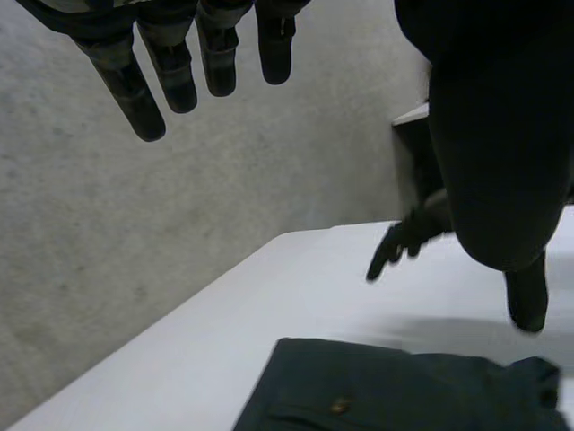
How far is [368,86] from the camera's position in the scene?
1.54 m

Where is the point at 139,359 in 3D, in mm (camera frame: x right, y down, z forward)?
(-249, 236, 586)

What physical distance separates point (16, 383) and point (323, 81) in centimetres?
118.2

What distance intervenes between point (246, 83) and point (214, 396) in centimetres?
80.4

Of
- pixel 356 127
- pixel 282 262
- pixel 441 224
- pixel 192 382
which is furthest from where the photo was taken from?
pixel 356 127

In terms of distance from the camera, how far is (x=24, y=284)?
21.95 inches

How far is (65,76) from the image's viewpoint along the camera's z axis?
627 millimetres

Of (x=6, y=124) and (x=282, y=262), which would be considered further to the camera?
(x=282, y=262)

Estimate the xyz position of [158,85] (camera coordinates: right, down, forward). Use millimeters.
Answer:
(-282, -289, 762)

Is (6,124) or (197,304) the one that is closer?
(6,124)

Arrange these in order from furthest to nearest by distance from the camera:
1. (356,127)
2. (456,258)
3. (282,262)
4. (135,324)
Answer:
(356,127) > (282,262) > (135,324) > (456,258)

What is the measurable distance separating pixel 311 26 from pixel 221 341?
112.8 centimetres

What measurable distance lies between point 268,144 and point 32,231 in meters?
0.62

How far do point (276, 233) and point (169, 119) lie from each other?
424mm

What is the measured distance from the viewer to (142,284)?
703 millimetres

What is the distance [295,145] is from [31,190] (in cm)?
72.8

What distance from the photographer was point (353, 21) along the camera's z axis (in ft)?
4.86

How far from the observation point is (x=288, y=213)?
1.07 meters

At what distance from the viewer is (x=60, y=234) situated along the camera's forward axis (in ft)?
1.97

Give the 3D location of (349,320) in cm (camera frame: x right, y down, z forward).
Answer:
(8.6, 14.1, 49.0)

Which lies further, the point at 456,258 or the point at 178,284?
the point at 178,284

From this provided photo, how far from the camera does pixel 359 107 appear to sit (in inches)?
57.44

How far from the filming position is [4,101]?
1.826ft
